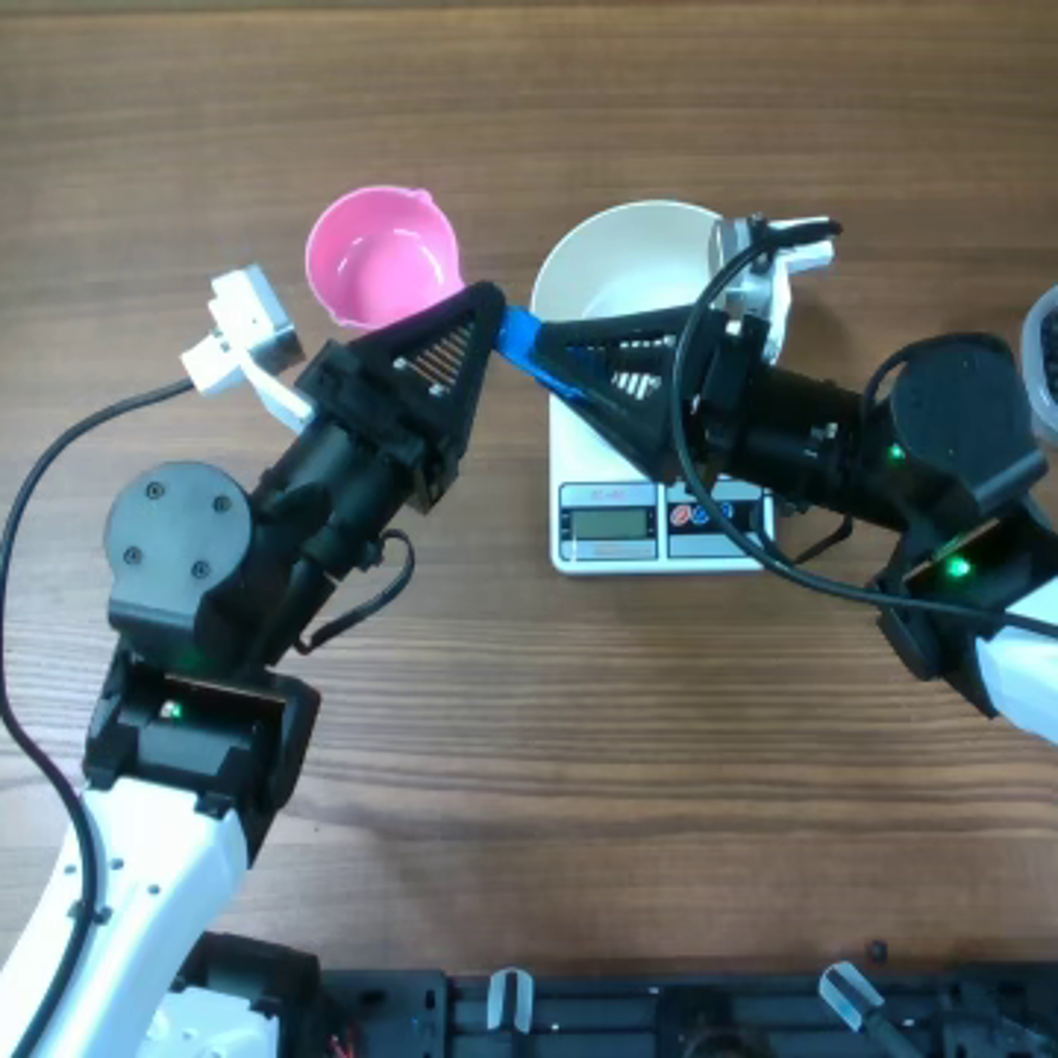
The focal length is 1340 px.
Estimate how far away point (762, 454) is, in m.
0.612
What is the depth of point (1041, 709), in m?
0.563
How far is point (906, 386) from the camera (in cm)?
53.9
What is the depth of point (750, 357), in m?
0.589
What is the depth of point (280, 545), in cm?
55.4
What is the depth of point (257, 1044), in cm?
65.6
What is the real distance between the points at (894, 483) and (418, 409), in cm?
21.5
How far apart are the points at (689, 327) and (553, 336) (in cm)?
6.3
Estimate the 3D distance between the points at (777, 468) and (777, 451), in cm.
0.9
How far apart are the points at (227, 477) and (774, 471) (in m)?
0.242
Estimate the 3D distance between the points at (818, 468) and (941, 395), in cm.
8.6
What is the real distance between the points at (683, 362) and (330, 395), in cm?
15.7
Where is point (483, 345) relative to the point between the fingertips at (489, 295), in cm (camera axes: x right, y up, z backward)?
-0.1, -2.6, 1.4
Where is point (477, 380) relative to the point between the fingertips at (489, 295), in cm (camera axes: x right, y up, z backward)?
-0.3, -4.4, 2.3
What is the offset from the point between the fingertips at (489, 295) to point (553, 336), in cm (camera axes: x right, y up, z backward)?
3.3, -2.5, 3.3
